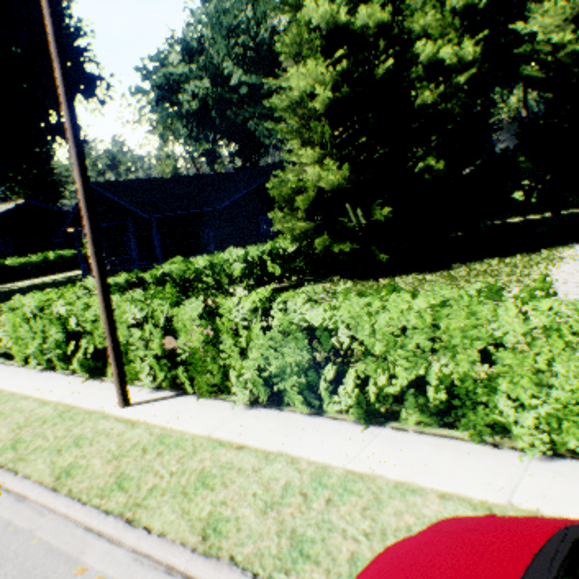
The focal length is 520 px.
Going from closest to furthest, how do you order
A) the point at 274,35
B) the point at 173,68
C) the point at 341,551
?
the point at 341,551 → the point at 274,35 → the point at 173,68

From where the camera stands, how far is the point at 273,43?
32.5 meters

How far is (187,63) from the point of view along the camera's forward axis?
138ft

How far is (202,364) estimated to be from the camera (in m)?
8.79

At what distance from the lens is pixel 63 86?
8.10m

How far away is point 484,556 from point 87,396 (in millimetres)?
8493

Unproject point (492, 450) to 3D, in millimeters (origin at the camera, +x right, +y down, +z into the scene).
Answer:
(2309, 1844, 6132)

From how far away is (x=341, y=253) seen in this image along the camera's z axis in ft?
68.4

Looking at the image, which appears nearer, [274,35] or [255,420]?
[255,420]

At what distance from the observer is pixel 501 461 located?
19.2 ft

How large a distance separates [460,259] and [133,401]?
1585 centimetres

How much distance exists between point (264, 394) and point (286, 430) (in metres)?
0.91

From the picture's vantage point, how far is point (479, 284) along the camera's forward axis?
6.98 meters

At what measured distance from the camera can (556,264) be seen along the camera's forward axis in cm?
1787

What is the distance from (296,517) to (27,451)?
460 cm

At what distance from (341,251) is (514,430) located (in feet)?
50.0

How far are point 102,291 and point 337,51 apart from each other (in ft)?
48.4

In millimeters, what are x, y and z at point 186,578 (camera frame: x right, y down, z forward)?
(-946, 2615, 4692)

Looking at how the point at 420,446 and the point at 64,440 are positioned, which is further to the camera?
the point at 64,440

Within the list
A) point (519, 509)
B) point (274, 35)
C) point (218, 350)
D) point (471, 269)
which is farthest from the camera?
point (274, 35)

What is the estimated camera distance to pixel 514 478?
5520mm

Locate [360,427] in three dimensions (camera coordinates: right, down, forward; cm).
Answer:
(93, 186, 713)

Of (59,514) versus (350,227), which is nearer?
(59,514)
